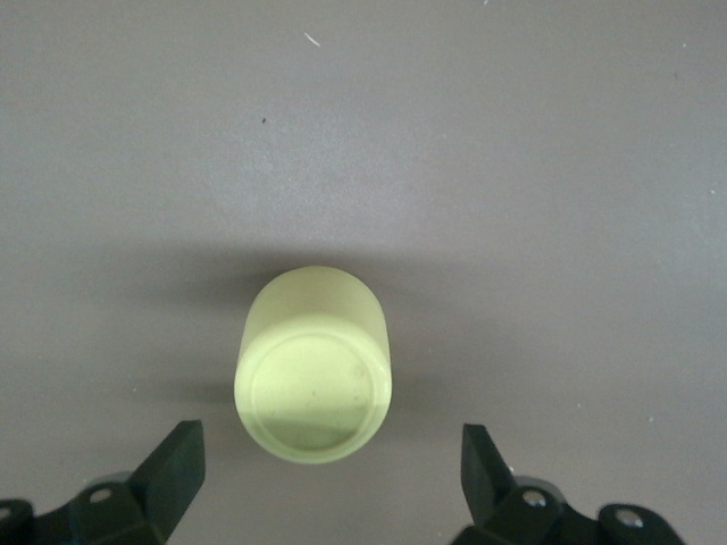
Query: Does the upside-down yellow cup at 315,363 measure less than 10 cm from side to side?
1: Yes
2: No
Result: 1
